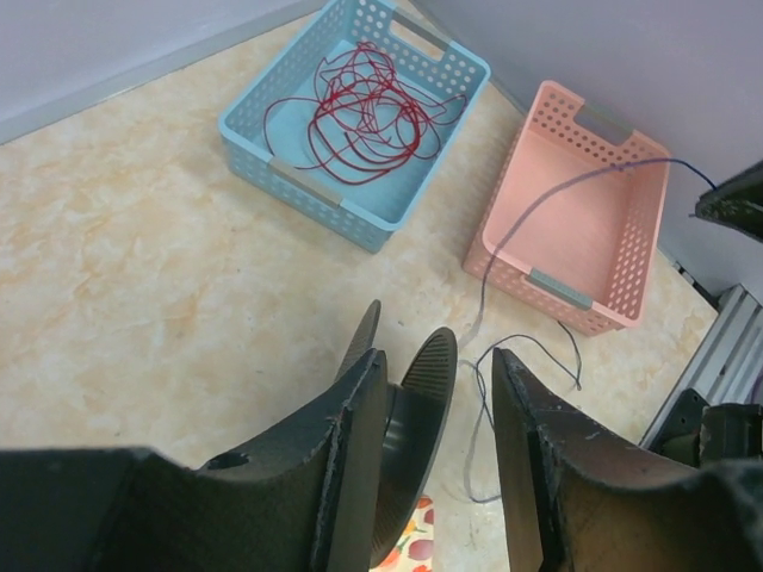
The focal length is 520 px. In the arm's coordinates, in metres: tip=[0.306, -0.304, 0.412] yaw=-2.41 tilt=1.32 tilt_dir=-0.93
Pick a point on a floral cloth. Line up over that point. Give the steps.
Floral cloth: pixel (417, 545)
Spot straight below the gripper: (310, 473)
Gap right in the picture ≈ 0.101 m
Gap up in the picture ≈ -0.061 m
Picture right, in the arm's axes = (cos(yaw), sin(yaw)) = (cos(-2.41), sin(-2.41)) = (-0.744, -0.668)
Picture up, in the arm's axes = (-sin(yaw), cos(yaw)) = (0.668, -0.744)
Move = gap right * picture right + gap up * picture up = 0.101 * (-0.744, -0.668) + (-0.061) * (0.668, -0.744) = (-0.116, -0.022) m
New position = tip + move = (0.306, -0.304) + (-0.116, -0.022) = (0.190, -0.326) m
Distance to move = sqrt((-0.116)^2 + (-0.022)^2) = 0.118 m
Lined up before the move (within 0.02 m)? 0.118 >= 0.02, so no
